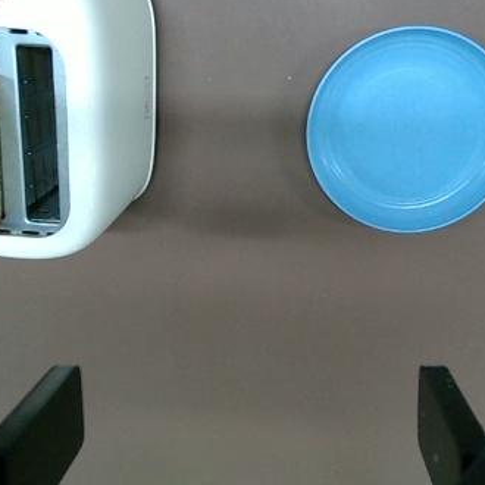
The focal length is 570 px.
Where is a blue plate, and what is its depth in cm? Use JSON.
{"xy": [412, 125], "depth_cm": 55.1}
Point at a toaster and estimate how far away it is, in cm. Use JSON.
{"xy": [59, 16], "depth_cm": 37.8}
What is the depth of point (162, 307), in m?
0.61
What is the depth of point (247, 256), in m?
0.60
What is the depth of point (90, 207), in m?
0.41
